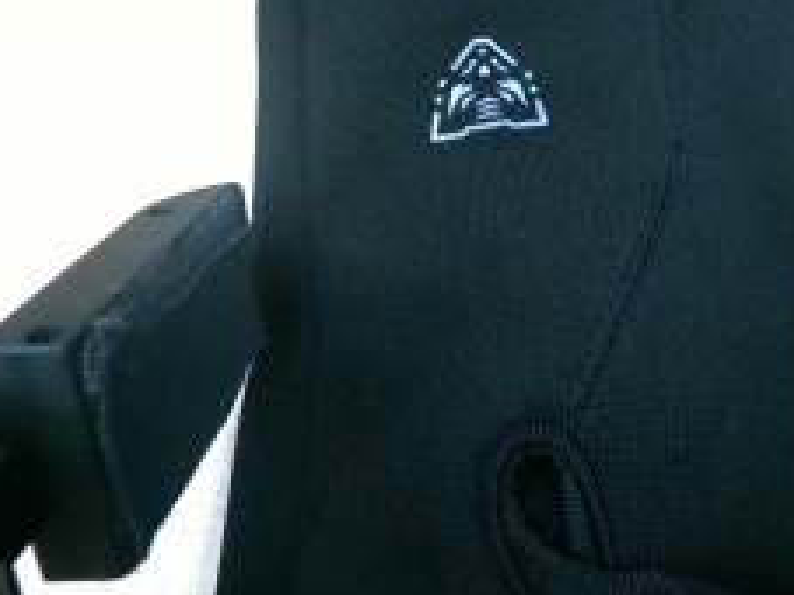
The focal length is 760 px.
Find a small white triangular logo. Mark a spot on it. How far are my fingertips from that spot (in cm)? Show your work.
Where the fingertips would meet: at (578, 251), depth: about 11.2 cm
Small white triangular logo: at (487, 92), depth: about 10.4 cm
Ahead = object depth - fingertip depth = 10.4 - 11.2 = -0.8 cm
Right of the fingertips: about -1.3 cm
Down from the fingertips: about -2.2 cm
Straight-line distance = sqrt(ahead^2 + right^2 + down^2) = sqrt((-0.8)^2 + (-1.3)^2 + (-2.2)^2) = 2.7 cm
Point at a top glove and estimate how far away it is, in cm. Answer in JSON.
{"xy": [592, 169], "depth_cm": 10.0}
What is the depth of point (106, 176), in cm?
11.4
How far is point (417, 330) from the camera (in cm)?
9.7
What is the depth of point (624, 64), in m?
0.107
